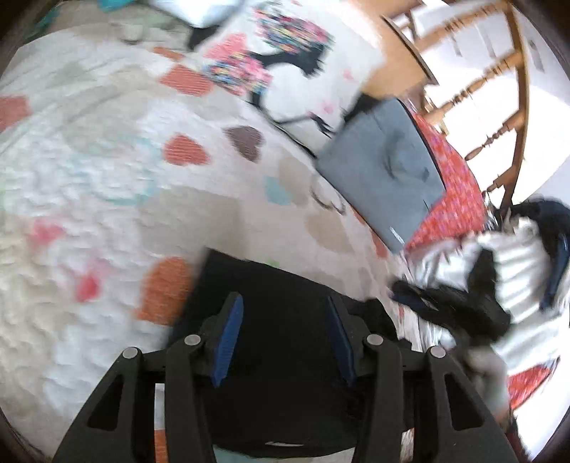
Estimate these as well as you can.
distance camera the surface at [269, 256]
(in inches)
It's about 9.7 inches away.
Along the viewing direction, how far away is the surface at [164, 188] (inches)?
Looks like 7.3 inches.
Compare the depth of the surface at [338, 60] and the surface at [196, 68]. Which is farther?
The surface at [338, 60] lies farther out.
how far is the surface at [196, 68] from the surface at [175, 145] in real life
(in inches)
~8.5 inches
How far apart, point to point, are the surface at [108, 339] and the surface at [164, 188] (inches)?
approx 5.8 inches
